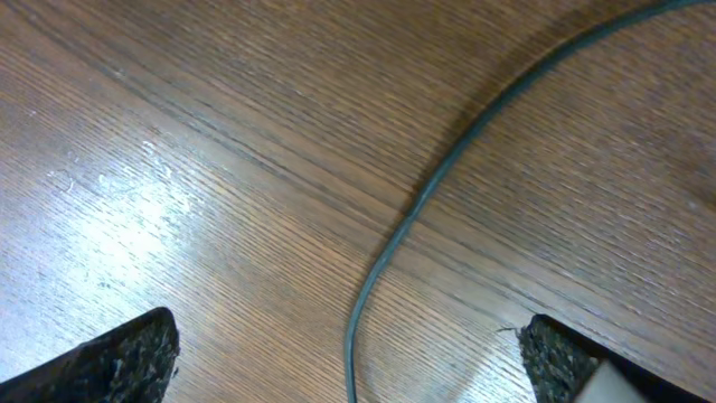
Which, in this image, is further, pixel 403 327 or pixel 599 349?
pixel 403 327

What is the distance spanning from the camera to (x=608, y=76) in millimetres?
111

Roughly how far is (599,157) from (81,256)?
22.9 centimetres

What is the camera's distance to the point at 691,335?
0.409 feet

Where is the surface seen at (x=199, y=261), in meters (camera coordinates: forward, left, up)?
(0.164, 0.072, -0.027)

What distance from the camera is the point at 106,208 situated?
0.551ft

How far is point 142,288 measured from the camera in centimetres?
17.5

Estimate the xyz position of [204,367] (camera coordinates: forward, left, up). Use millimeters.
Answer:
(180, 77, -82)

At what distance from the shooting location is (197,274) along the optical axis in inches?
6.53

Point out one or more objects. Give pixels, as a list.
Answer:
- cables [394, 242]

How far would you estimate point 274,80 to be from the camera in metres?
0.135

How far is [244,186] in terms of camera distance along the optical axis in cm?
14.9

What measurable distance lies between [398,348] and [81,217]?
0.161 meters

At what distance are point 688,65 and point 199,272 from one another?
19.4 centimetres

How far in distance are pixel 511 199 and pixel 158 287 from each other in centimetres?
16.2

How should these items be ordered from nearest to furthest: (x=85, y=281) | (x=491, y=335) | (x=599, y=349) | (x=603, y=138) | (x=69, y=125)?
1. (x=599, y=349)
2. (x=603, y=138)
3. (x=491, y=335)
4. (x=69, y=125)
5. (x=85, y=281)

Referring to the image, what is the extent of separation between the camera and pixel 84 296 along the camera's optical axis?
18.6cm

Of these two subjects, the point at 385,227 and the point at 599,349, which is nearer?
the point at 599,349
